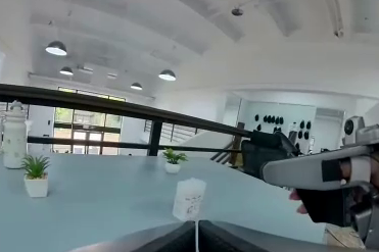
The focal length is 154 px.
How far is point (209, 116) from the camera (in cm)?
464.4
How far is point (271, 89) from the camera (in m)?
3.18
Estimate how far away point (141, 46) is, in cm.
414.9
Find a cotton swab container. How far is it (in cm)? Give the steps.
Position in the image: (189, 200)
Endpoints: (175, 196), (200, 202)
Apparent size = √((200 − 175)² + (202 − 196)²) = 26 px
Physical size ≈ 5.6 cm
Depth = focal length × physical size ÷ apparent size = 154 × 5.6 ÷ 26 = 33.2 cm
